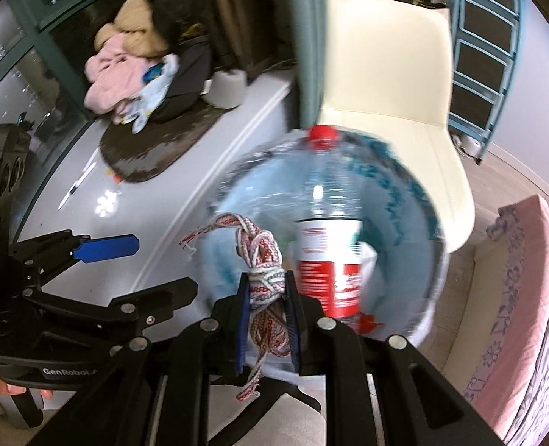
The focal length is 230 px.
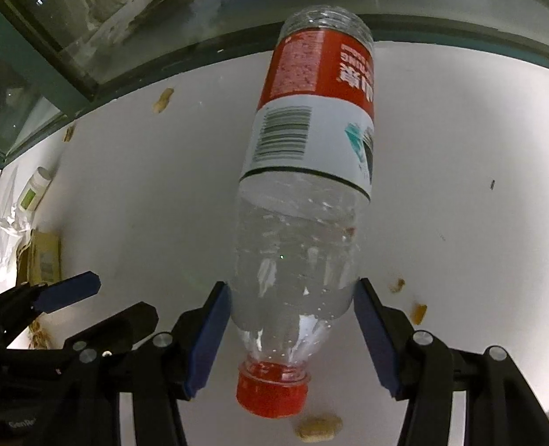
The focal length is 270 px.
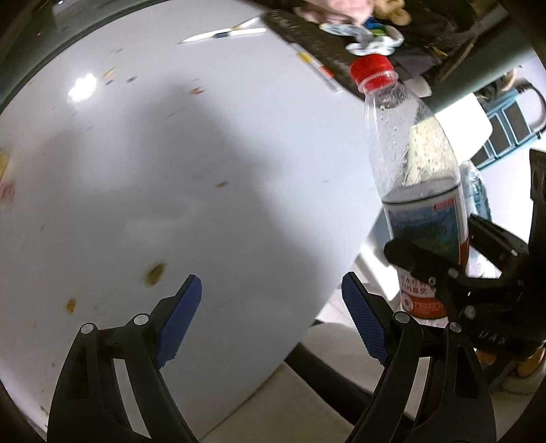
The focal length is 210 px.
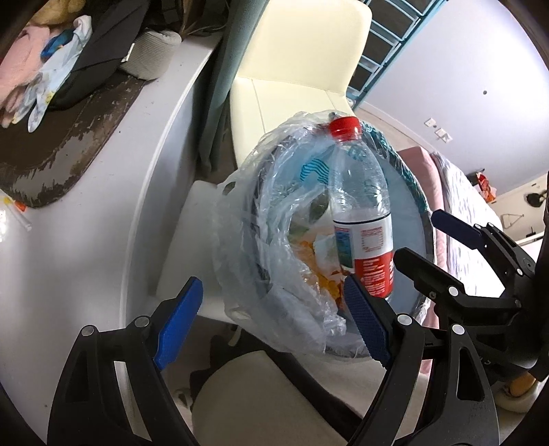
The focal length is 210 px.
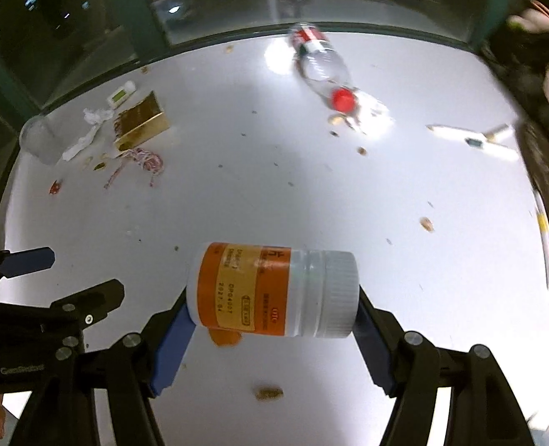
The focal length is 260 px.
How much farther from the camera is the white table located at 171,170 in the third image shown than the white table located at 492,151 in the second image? 0.097 metres
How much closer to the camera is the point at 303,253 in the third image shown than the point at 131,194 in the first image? 0.162 metres
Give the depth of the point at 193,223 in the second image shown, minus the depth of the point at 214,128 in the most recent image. -0.166 metres
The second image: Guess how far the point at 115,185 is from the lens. Roughly 0.213 metres
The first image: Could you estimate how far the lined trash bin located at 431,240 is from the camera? Roughly 0.181 metres
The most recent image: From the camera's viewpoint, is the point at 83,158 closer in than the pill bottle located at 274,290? No
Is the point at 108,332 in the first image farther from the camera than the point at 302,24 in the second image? No
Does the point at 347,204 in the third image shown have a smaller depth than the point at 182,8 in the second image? No
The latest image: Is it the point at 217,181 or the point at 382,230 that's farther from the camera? The point at 217,181
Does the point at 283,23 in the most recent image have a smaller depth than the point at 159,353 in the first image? No
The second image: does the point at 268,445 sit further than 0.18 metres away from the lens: No
